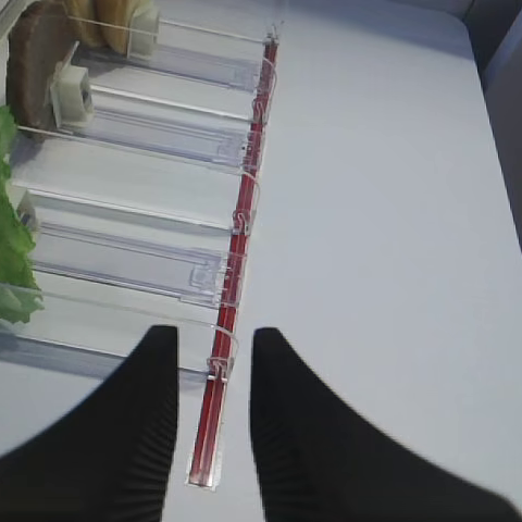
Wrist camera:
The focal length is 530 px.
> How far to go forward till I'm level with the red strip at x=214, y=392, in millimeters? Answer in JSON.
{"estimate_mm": 137}
